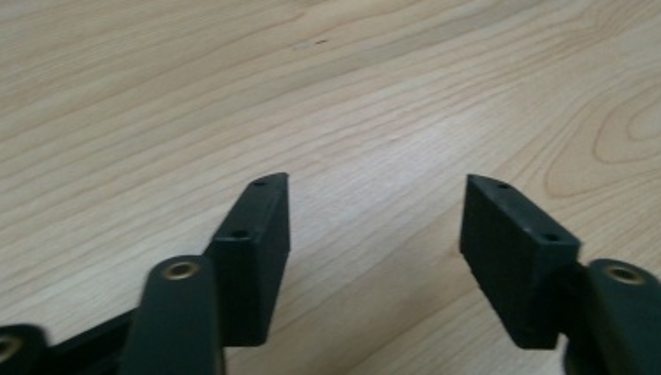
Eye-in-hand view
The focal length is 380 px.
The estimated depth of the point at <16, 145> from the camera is 14 centimeters.
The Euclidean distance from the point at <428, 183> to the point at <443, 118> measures 3 centimeters.
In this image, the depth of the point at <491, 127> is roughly 15 centimeters.
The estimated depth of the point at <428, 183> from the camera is 14 centimeters.
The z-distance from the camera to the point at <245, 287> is 7 centimeters.
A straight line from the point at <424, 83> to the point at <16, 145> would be 16 centimeters long.
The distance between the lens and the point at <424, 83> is 16 centimeters.
